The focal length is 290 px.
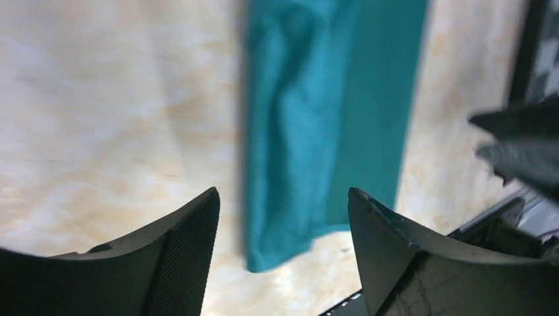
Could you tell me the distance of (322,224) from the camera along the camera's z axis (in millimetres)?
274

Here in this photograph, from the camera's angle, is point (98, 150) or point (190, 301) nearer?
point (190, 301)

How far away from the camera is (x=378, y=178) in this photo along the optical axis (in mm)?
288

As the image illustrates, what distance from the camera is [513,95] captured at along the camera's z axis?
0.366m

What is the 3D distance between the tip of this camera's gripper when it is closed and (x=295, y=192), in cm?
9.2

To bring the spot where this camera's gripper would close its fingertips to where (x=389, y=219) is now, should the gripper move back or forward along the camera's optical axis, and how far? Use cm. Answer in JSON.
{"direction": "back", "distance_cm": 5.0}

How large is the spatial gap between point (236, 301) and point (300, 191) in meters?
0.122

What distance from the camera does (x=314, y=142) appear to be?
0.773 ft

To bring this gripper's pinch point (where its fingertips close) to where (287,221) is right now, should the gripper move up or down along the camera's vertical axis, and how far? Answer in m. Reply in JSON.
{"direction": "down", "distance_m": 0.035}

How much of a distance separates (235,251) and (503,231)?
1.440 feet

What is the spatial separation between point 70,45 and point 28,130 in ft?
0.163

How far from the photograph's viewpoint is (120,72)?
159mm

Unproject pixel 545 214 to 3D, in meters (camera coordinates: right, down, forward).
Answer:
(0.578, 0.125, 0.624)

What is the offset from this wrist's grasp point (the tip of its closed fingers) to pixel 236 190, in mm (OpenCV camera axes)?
(-37, 6, 74)

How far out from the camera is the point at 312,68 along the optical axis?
0.214 metres

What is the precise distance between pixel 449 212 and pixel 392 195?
0.165m

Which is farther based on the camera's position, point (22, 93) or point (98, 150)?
point (98, 150)

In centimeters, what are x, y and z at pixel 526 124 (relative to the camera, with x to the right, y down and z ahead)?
(23.7, -3.3, 27.6)

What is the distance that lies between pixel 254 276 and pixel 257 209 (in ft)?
0.257

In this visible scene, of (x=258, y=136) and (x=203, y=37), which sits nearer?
(x=203, y=37)

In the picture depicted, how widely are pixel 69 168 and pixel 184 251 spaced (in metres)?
0.114

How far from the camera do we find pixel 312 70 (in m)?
0.214

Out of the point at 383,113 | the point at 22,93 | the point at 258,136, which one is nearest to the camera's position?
the point at 22,93

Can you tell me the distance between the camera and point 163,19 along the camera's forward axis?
0.528 feet

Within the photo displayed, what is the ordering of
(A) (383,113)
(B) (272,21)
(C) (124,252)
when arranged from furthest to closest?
(A) (383,113) → (B) (272,21) → (C) (124,252)

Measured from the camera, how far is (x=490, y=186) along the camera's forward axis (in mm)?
447

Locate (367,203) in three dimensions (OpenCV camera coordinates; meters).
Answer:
(0.035, 0.019, 0.119)
